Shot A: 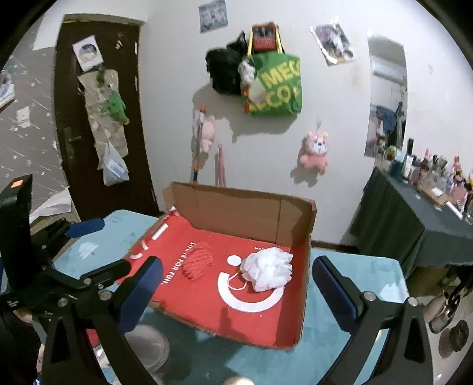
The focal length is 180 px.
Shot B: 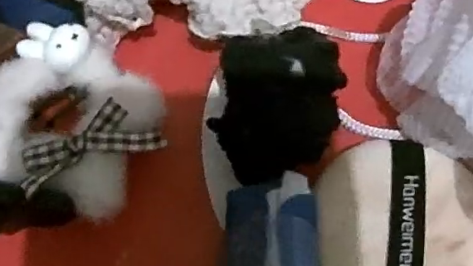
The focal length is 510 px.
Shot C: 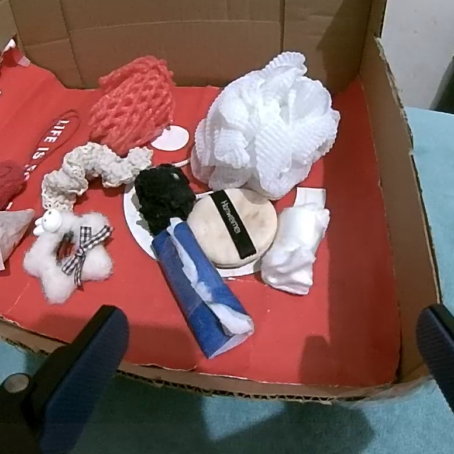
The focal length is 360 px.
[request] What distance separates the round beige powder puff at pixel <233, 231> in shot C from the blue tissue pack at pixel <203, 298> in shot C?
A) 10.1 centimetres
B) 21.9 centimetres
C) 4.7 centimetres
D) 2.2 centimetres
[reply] C
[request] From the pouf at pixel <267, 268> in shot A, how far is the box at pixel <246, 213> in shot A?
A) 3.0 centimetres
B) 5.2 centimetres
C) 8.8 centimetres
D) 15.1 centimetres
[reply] D
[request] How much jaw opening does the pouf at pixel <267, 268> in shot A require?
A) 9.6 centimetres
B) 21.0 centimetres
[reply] A
